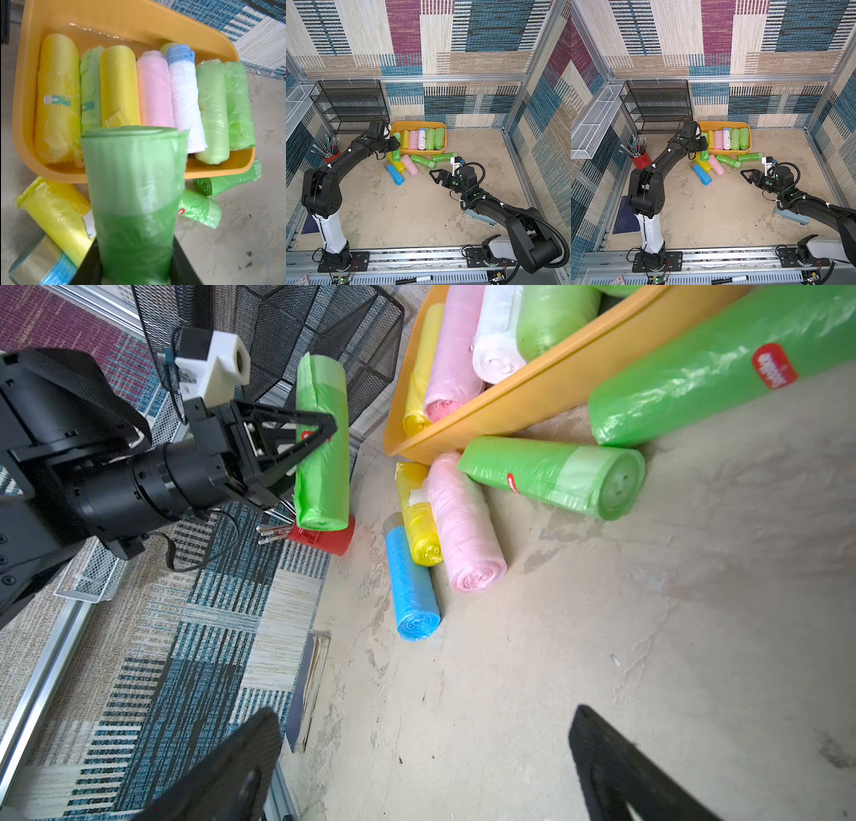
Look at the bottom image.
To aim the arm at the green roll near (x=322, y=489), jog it 9.1 cm left and 1.4 cm up.
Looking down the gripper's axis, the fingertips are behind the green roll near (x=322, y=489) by 19.7 cm.
